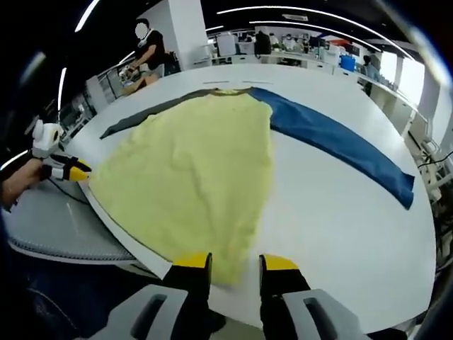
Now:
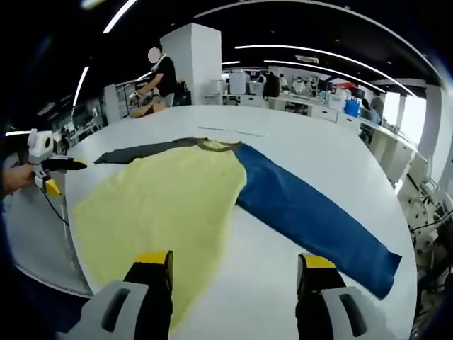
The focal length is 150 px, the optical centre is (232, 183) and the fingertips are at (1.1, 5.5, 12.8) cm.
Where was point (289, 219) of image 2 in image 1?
[319, 138]
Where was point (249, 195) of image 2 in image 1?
[278, 121]
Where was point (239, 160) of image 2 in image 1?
[257, 99]
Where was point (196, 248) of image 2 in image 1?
[245, 167]
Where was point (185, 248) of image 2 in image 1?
[234, 171]
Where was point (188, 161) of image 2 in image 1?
[206, 106]
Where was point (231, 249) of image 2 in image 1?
[279, 162]
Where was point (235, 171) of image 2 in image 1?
[257, 106]
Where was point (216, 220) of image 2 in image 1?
[257, 143]
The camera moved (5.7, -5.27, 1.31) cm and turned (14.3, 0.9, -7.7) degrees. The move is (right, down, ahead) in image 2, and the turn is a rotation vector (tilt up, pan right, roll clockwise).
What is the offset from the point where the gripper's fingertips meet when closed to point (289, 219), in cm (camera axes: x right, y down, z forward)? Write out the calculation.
Same point in image 1: (319, 138)
Lens distortion: too large to triangulate
Depth: about 20.0 cm
Right of the camera: about 8.2 cm
Down from the camera: about 5.2 cm
From the fingertips = (right, down, depth) - fingertips = (8.2, 5.2, 20.0) - (1.1, 5.5, 12.8) = (7.1, -0.3, 7.2) cm
Is that point where the fingertips would close? no
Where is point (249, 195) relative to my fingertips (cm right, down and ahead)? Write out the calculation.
Same point in image 1: (278, 121)
Lens distortion: too large to triangulate
Depth: about 24.3 cm
Right of the camera = (x - centre x) * depth / focal length = (249 - 232) * 24.3 / 150 = 2.8 cm
Down from the camera = (y - centre y) * depth / focal length = (195 - 183) * 24.3 / 150 = 1.9 cm
From the fingertips = (right, down, depth) - fingertips = (2.8, 1.9, 24.3) - (1.1, 5.5, 12.8) = (1.7, -3.6, 11.5) cm
Is that point where the fingertips would close? no
